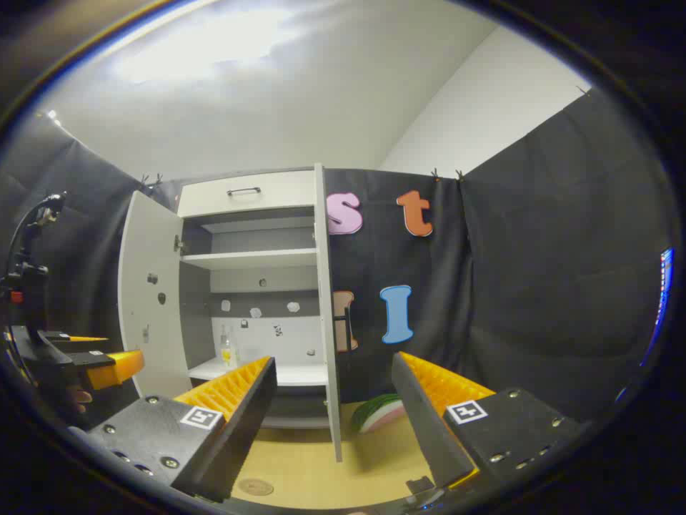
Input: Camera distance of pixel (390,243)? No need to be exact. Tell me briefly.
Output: 1.1 m.
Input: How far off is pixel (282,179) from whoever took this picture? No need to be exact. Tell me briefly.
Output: Looks like 0.7 m.
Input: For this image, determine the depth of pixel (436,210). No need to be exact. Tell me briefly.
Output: 1.2 m or so.
